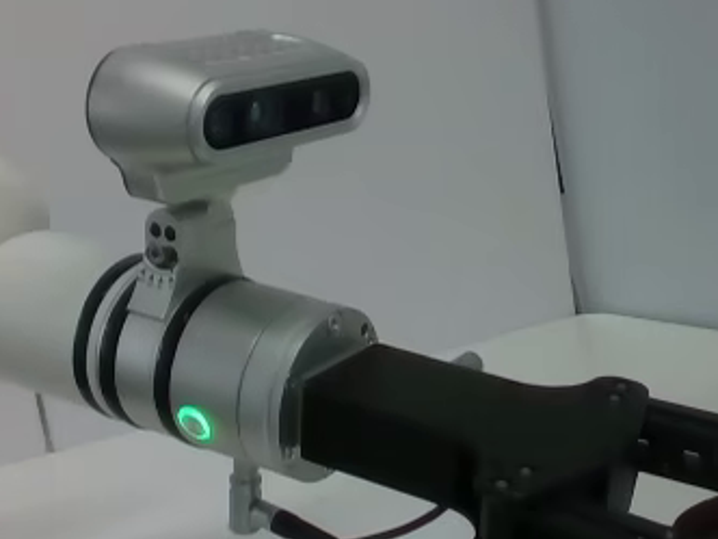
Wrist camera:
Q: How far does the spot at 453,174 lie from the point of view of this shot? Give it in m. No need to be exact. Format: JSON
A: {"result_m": 0.93}
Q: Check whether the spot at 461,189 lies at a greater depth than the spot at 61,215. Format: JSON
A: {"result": true}
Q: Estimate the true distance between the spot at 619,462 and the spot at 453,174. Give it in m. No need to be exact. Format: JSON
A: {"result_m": 0.59}
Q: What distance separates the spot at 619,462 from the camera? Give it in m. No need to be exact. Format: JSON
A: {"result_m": 0.36}
